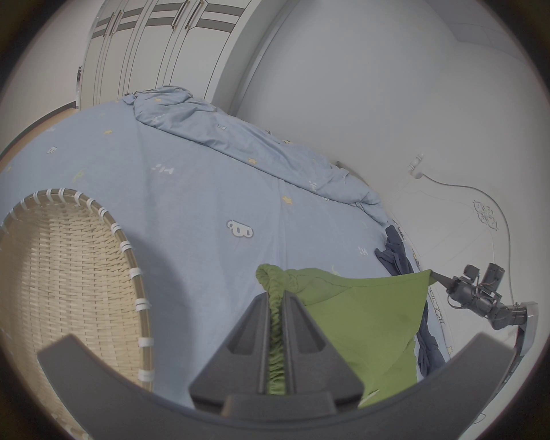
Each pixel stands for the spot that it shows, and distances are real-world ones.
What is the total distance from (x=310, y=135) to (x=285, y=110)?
339mm

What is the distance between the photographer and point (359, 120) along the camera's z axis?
45.98 inches

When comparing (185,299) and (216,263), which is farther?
(216,263)

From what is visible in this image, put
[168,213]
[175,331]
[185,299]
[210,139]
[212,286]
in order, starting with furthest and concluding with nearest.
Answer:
[210,139]
[168,213]
[212,286]
[185,299]
[175,331]

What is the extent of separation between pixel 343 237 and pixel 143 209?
0.503 metres

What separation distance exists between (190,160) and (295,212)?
12.23 inches

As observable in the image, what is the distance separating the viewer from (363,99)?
1.017 metres

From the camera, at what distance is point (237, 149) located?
0.455m

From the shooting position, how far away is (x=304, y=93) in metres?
1.051

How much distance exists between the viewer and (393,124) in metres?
1.140

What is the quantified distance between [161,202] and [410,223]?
1.362m

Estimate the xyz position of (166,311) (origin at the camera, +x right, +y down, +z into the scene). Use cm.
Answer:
(-12.8, 10.8, 13.3)

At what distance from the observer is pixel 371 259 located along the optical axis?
0.446 meters

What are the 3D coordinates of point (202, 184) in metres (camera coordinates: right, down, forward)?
(-0.159, -0.078, 0.304)

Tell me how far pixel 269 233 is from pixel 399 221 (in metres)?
1.176

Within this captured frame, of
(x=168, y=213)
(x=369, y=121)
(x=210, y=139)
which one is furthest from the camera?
(x=369, y=121)

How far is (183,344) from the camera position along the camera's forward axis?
119mm

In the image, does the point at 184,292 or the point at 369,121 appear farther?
the point at 369,121

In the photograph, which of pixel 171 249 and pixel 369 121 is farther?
pixel 369 121

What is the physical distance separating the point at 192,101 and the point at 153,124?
11.62 inches

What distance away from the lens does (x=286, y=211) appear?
38.1cm

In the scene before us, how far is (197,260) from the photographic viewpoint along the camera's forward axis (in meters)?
0.196

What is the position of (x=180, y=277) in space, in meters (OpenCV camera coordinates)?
(-0.124, 0.076, 0.169)
